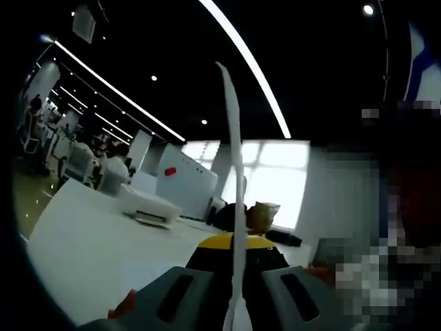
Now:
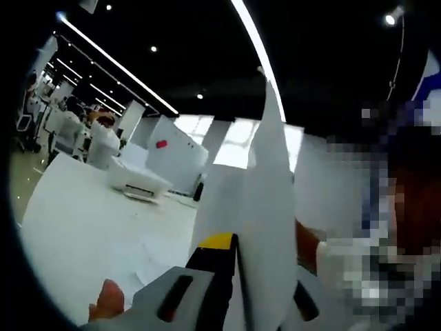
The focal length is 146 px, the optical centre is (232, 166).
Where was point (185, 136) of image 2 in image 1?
[193, 162]
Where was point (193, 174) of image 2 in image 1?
[205, 198]
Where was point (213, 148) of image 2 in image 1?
[222, 172]
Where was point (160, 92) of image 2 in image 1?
[165, 120]
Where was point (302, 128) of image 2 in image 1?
[308, 141]
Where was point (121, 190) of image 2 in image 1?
[132, 216]
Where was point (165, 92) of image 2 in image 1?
[170, 120]
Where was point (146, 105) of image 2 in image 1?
[152, 133]
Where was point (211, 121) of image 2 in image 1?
[218, 146]
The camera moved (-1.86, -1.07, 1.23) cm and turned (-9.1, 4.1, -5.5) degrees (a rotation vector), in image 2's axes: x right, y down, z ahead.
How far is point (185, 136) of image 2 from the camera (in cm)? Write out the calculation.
Same point in image 1: (193, 162)
Lens distortion: small
Without the rotation = (193, 162) rotated by (9.1, -4.1, 5.5) degrees = (182, 134)
Parallax in x = 182 - 185 = -3 px, too small to triangulate
Depth by eye: about 142.9 cm
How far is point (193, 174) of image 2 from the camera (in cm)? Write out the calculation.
Same point in image 1: (205, 198)
Lens distortion: small
Without the rotation = (205, 198) rotated by (9.1, -4.1, 5.5) degrees = (193, 171)
Parallax in y = 171 - 174 = -3 px, too small to triangulate
Depth by eye: about 171.4 cm
